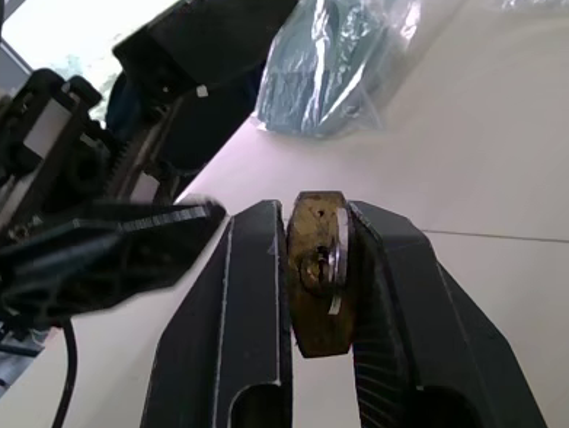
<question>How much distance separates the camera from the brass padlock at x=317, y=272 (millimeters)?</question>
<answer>roughly 87 millimeters</answer>
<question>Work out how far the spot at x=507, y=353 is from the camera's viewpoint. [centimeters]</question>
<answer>roughly 6.8 centimeters</answer>
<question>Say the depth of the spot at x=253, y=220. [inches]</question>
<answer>roughly 3.3 inches</answer>
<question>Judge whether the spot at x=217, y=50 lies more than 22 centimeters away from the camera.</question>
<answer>no</answer>
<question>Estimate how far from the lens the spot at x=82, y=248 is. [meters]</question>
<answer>roughly 0.136 meters</answer>
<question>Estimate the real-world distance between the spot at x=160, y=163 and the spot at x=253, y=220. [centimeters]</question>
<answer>roughly 11.9 centimeters</answer>
